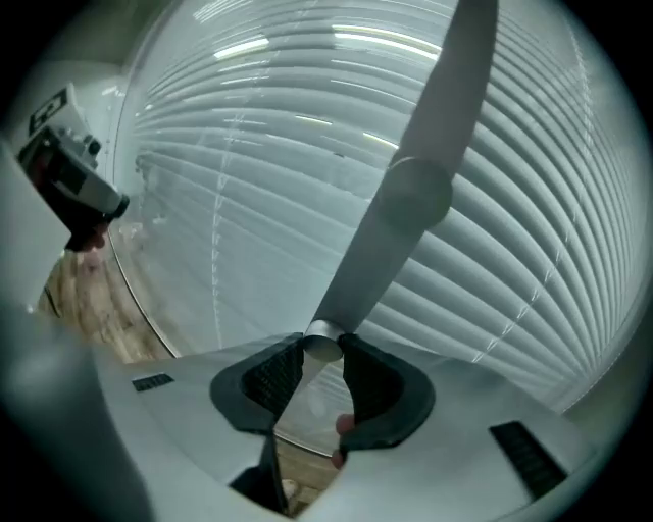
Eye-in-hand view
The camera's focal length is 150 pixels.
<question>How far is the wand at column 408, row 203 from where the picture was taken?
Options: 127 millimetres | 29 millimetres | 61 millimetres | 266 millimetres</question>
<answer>61 millimetres</answer>
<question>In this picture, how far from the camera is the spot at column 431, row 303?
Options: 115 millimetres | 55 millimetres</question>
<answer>115 millimetres</answer>
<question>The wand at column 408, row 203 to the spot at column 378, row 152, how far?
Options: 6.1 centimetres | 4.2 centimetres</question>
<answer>6.1 centimetres</answer>
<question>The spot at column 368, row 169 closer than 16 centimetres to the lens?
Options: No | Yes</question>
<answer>Yes</answer>
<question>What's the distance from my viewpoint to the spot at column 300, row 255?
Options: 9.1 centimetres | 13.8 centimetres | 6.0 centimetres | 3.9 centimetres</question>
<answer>13.8 centimetres</answer>
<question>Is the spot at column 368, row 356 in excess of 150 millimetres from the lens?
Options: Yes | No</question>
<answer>No</answer>
